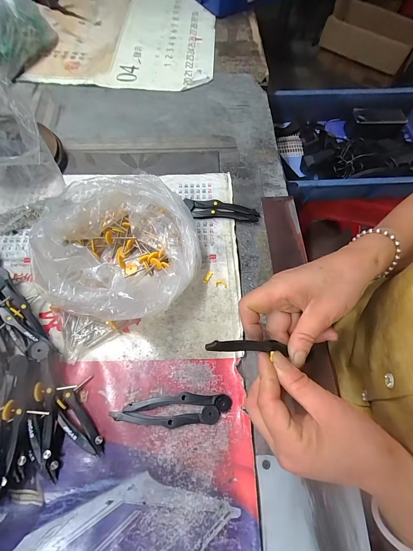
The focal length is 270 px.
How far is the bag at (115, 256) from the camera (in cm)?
32.7
